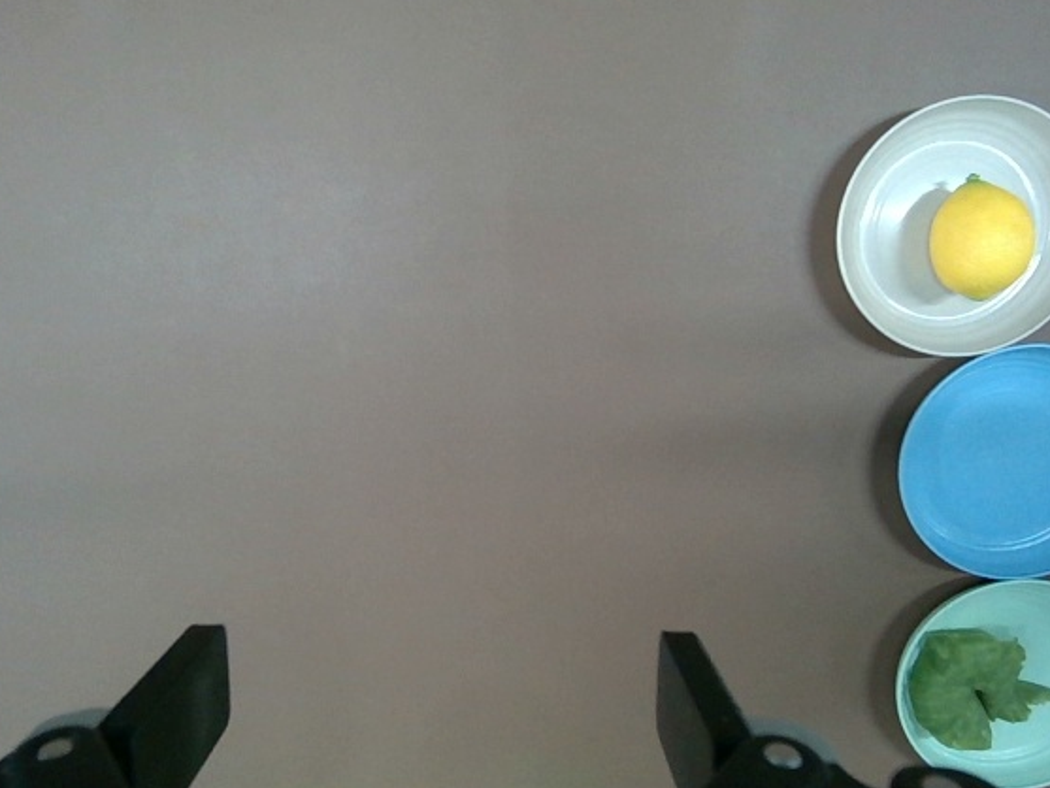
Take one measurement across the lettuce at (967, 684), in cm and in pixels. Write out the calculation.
Actual span ≈ 11.0 cm
Endpoints: (917, 721), (1022, 644)
Span in pixels = √((1022 − 917)² + (721 − 644)²) = 130 px
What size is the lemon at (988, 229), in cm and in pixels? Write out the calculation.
Actual span ≈ 8.0 cm
Endpoints: (957, 293), (1008, 190)
Span in pixels = √((1008 − 957)² + (293 − 190)²) = 115 px
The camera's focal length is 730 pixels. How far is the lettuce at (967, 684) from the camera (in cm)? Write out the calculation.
Distance = focal length × actual span / span in pixels = 730 × 11.0 / 130 = 61.8 cm
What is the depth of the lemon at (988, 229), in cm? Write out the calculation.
Distance = focal length × actual span / span in pixels = 730 × 8.0 / 115 = 50.8 cm
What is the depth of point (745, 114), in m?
0.579
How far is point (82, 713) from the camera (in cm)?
68.7
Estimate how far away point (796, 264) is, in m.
0.596
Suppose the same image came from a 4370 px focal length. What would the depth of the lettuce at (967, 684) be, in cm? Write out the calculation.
Distance = focal length × actual span / span in pixels = 4370 × 11.0 / 130 = 369.8 cm
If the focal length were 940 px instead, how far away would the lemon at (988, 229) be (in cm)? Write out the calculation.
Distance = focal length × actual span / span in pixels = 940 × 8.0 / 115 = 65.4 cm
